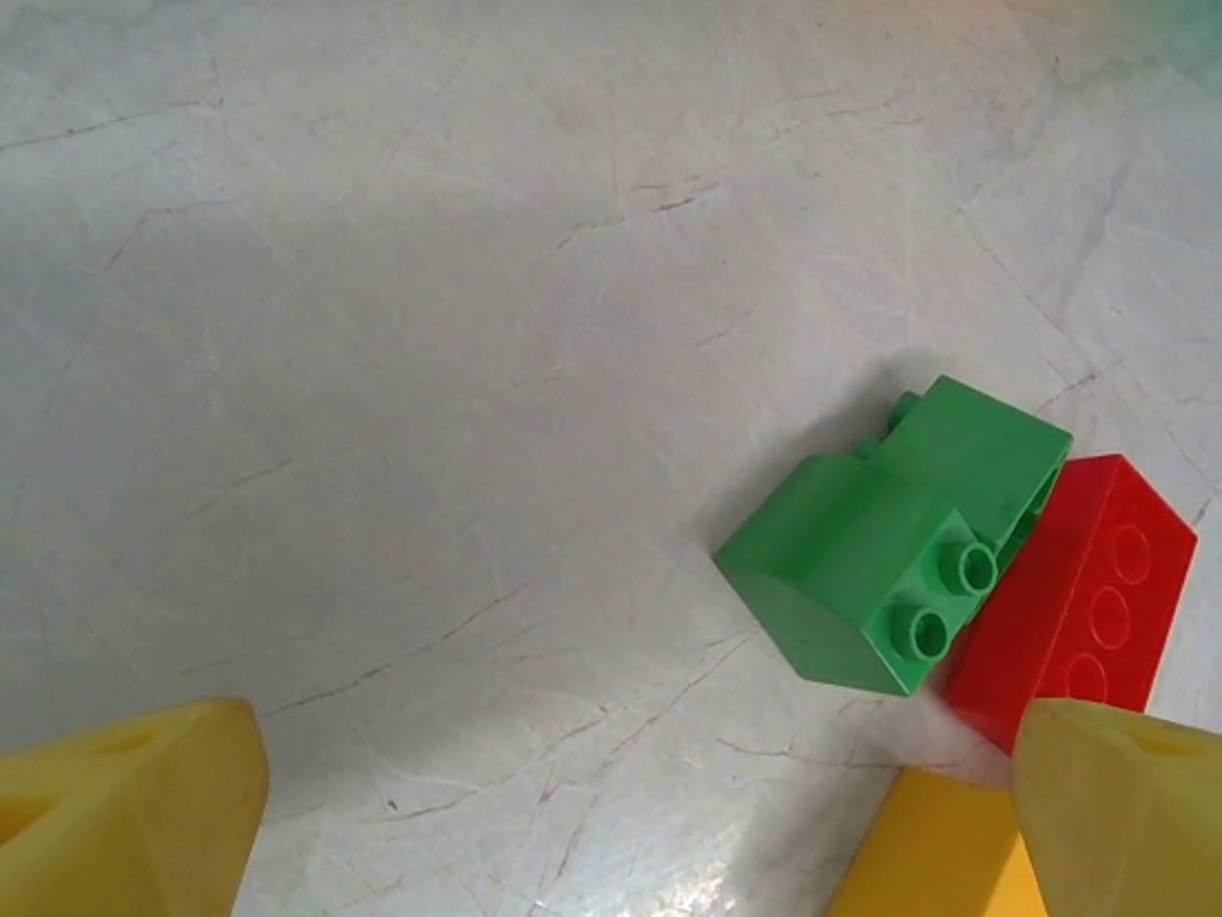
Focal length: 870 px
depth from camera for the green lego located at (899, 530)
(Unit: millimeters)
153
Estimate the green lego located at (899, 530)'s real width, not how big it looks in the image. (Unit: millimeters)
39
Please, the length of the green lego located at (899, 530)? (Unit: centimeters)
6.7
